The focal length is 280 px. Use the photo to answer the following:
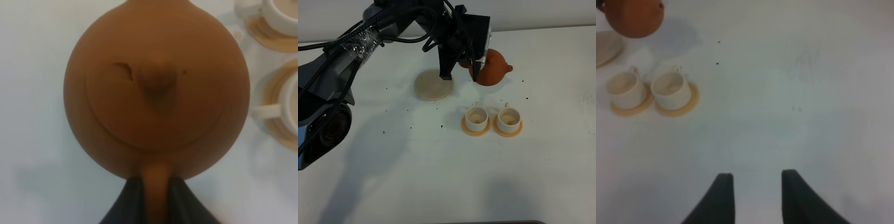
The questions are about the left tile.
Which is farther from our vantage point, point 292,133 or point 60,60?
point 60,60

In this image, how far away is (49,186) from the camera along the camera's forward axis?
28.6 cm

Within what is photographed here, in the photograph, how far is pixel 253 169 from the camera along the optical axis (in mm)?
230

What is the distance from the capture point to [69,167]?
276mm

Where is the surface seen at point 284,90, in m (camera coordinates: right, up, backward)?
(0.086, 0.013, -0.181)

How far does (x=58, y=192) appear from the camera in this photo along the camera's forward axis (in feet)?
0.932

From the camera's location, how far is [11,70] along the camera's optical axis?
0.276 m

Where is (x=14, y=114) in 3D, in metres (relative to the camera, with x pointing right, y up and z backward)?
(-0.131, -0.004, -0.280)

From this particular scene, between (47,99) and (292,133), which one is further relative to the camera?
(47,99)

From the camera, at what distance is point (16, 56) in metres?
0.274

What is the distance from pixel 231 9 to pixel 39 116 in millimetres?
196

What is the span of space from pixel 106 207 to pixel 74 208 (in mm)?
35

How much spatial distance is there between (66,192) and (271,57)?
221 millimetres

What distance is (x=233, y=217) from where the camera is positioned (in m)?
0.239

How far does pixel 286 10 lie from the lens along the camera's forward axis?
0.201m

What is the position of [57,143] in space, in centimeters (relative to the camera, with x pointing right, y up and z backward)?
(-8.7, -3.2, -27.4)

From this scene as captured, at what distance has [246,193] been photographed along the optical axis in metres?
0.234

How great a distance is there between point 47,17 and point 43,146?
12.1 centimetres

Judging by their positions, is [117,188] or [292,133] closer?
[292,133]

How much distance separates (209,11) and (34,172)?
22.2 cm

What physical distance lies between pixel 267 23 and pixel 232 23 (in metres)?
0.027
